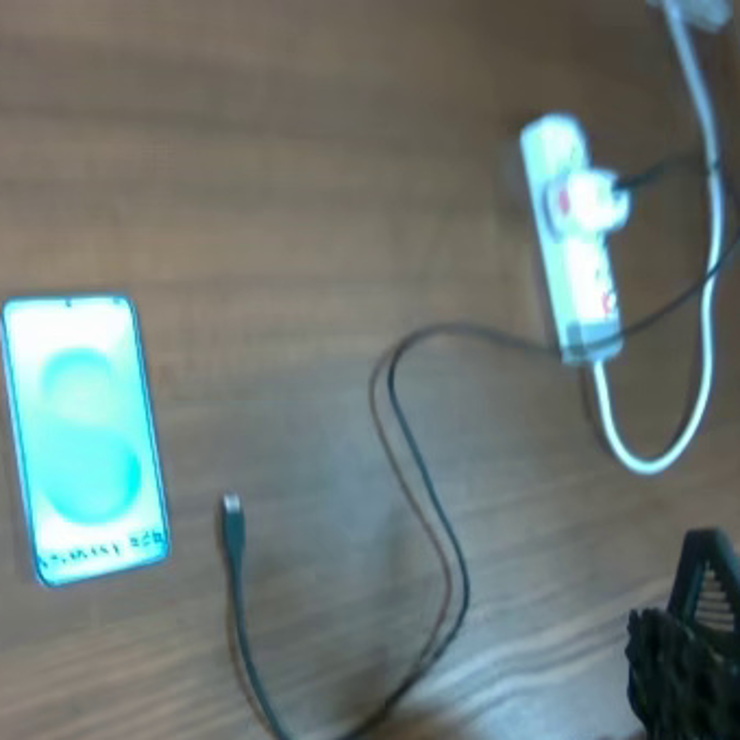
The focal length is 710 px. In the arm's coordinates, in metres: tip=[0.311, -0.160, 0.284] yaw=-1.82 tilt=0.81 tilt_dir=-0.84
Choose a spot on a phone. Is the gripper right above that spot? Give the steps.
Phone: at (70, 336)
Going straight down, the gripper lands at: (9, 558)
Offset right in the image: about 0.019 m
Offset up in the image: about 0.115 m
Image right, in the arm's axes = (cos(yaw), sin(yaw)) = (cos(-1.82), sin(-1.82)) = (-0.247, -0.969)
Image up, in the arm's axes = (-sin(yaw), cos(yaw)) = (0.969, -0.247)
Move = offset right * image right + offset up * image up = 0.019 * (-0.247, -0.969) + 0.115 * (0.969, -0.247) = (0.107, -0.047) m
Target = tip + move = (0.311, -0.160) + (0.107, -0.047) = (0.418, -0.207) m
Distance to move = sqrt(0.107^2 + (-0.047)^2) = 0.117 m
Lined up (within 0.02 m)? 0.117 >= 0.02, so no
